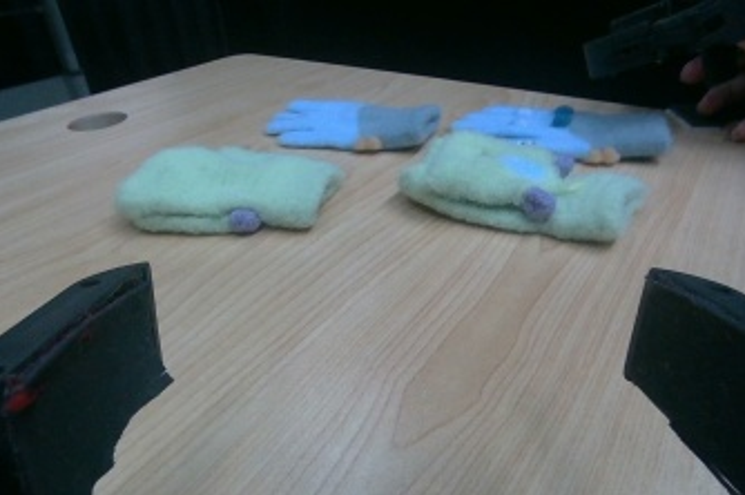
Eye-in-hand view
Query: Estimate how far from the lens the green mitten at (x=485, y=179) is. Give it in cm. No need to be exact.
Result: 24
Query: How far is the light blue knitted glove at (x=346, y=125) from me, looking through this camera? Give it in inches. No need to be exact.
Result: 14
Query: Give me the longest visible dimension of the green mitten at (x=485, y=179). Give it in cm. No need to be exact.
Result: 11
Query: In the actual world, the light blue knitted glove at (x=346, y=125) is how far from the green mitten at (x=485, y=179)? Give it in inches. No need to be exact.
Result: 6
